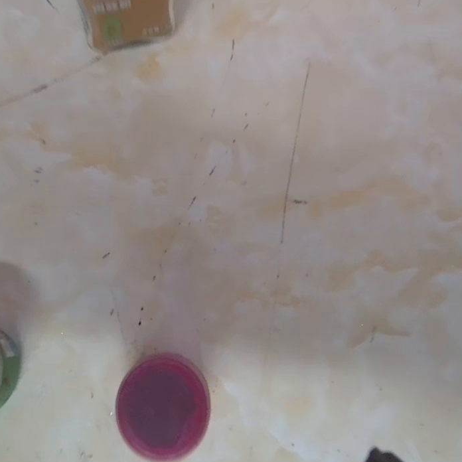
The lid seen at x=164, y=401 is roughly 3.2 cm across.
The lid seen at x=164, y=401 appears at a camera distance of 15.3 cm.
